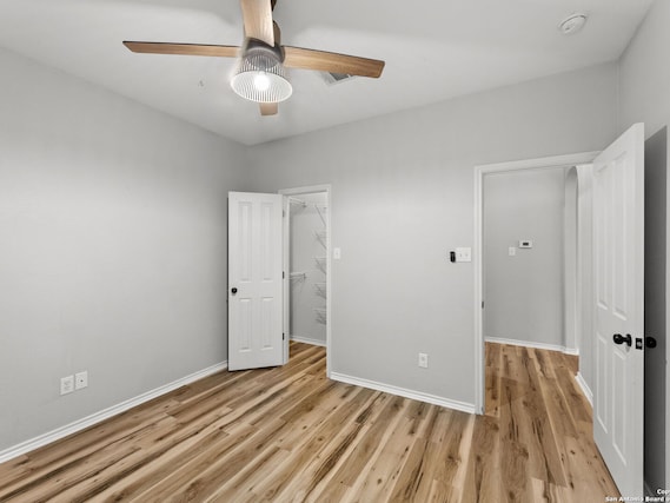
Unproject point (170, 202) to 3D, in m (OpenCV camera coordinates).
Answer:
(-1.61, -0.48, 3.02)

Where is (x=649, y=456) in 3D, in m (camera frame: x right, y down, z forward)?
(1.71, 1.12, 1.74)

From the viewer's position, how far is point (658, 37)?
1.61 meters

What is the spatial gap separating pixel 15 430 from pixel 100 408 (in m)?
0.51

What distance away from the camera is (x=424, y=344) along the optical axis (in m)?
2.85

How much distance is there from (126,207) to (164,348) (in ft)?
4.42

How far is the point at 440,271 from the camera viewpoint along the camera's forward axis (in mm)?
2769

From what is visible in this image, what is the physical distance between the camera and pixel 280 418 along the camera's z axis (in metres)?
2.52

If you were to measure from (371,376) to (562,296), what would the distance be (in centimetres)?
295

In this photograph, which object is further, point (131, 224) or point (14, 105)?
point (131, 224)

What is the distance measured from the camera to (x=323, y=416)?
2.57 m

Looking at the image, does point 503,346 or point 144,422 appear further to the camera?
point 503,346

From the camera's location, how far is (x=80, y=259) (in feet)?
7.73

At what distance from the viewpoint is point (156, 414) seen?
259 cm

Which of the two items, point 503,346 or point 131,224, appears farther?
point 503,346

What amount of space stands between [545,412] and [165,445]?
2946 millimetres

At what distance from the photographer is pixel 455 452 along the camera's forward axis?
2.10m

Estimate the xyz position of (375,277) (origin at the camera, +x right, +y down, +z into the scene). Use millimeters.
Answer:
(391, 256, 3086)

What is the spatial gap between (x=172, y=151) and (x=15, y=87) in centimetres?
114

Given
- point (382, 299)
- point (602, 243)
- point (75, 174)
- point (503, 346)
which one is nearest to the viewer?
point (602, 243)

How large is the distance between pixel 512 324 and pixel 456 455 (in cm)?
299

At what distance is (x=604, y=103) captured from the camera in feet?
7.34

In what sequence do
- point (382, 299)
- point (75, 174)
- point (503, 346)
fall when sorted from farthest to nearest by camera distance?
point (503, 346)
point (382, 299)
point (75, 174)
